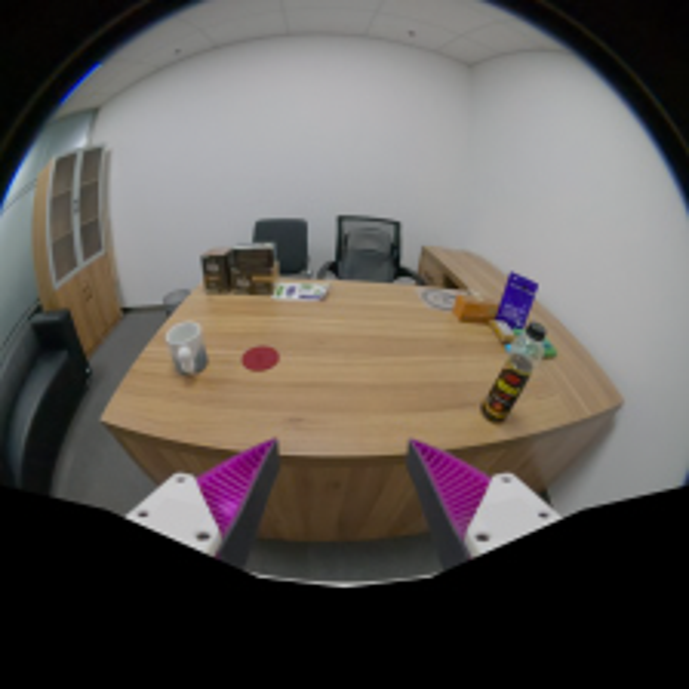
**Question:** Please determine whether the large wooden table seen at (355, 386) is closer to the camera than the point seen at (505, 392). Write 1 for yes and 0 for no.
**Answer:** 0

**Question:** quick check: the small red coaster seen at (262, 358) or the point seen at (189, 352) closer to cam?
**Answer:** the point seen at (189, 352)

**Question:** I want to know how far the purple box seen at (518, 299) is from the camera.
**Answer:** 815 millimeters

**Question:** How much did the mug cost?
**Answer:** I can't tell the mug's price from the photo.

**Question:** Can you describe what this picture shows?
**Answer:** A two-fingered gripper with magenta ridged pads faces a desk holding a mug, a bottle, boxes and other small items, with chairs and a white wall behind it.

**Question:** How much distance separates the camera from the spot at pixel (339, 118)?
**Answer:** 1398 millimeters

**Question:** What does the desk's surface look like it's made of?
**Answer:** Wood or wood-look laminate

